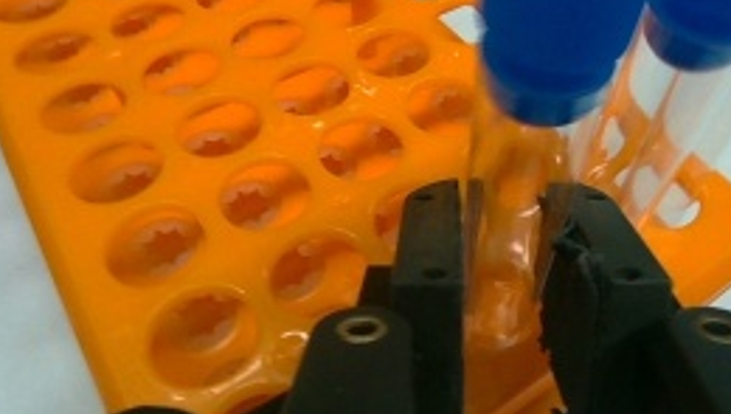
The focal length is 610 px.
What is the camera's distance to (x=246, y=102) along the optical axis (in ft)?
0.474

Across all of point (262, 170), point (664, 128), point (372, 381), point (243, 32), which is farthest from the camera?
point (243, 32)

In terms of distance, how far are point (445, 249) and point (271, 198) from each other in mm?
58

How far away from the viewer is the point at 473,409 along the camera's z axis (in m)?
0.088

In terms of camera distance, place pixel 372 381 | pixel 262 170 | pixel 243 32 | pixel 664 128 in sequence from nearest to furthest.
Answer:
pixel 372 381, pixel 664 128, pixel 262 170, pixel 243 32

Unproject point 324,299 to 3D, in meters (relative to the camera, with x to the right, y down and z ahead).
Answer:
(-0.007, 0.017, 0.115)

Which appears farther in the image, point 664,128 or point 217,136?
point 217,136

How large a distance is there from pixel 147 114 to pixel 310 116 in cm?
3.6

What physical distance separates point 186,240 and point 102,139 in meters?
0.033

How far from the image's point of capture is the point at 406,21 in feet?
0.521

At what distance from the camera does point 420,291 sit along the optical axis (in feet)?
0.244

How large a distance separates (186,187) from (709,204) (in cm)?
10.7

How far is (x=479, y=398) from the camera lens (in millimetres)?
88

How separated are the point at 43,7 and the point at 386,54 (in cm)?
9.3

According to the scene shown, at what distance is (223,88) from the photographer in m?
0.147

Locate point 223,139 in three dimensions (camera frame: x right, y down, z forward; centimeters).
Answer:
(-3.1, -1.5, 14.1)

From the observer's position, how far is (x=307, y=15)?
6.40 inches

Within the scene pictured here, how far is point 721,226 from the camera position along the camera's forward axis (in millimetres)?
115

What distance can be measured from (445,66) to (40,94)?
0.093 m

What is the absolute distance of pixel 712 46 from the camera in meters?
0.071

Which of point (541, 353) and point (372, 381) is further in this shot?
point (541, 353)

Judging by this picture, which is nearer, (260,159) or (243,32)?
(260,159)

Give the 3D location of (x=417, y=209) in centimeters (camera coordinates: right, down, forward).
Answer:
(0.8, 0.0, 9.5)
